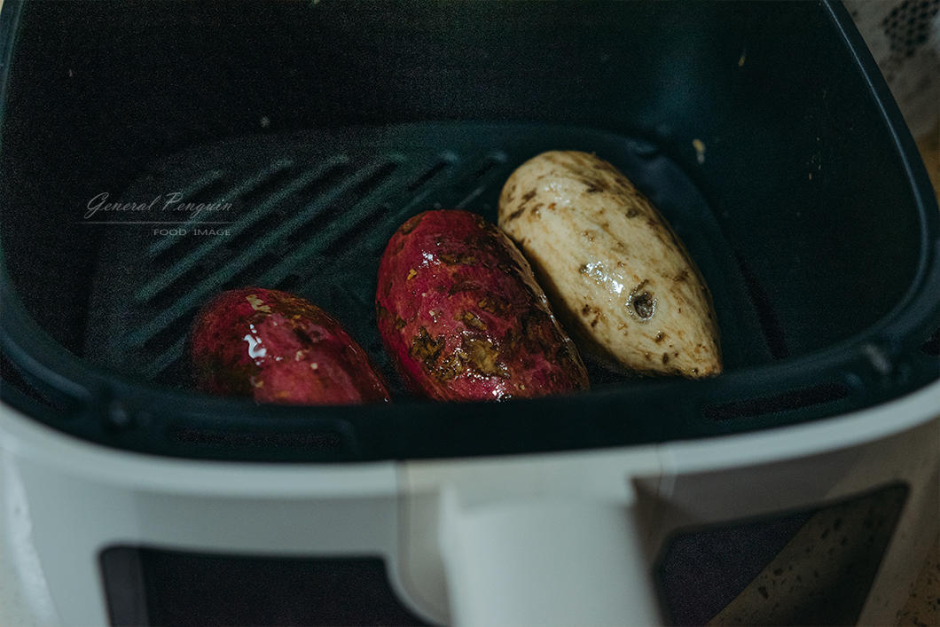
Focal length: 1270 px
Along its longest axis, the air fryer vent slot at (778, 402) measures 2.2 inches.
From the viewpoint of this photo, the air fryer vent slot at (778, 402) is 19.6 inches away.
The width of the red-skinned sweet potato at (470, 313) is 2.7 inches.
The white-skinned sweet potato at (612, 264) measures 2.4 inches across.
